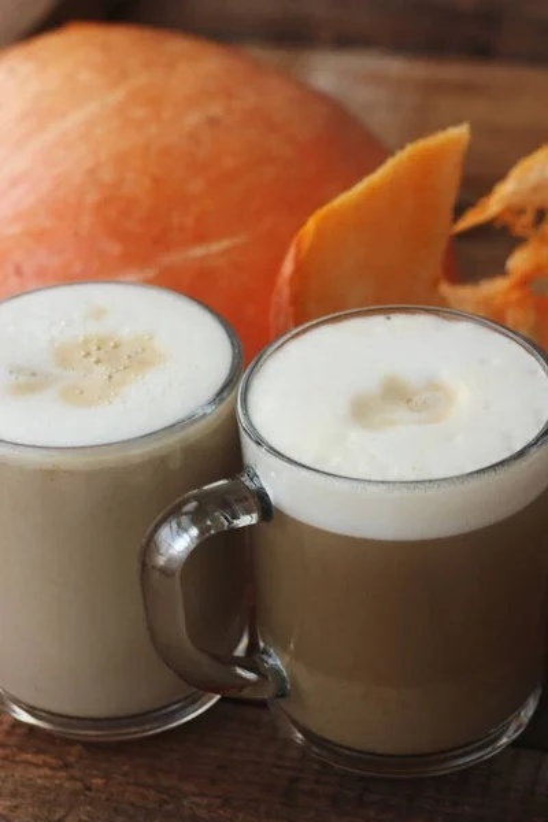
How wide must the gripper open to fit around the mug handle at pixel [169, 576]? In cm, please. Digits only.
4.1
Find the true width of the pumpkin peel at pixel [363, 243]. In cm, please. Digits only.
4.8
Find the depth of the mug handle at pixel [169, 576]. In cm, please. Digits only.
51.6
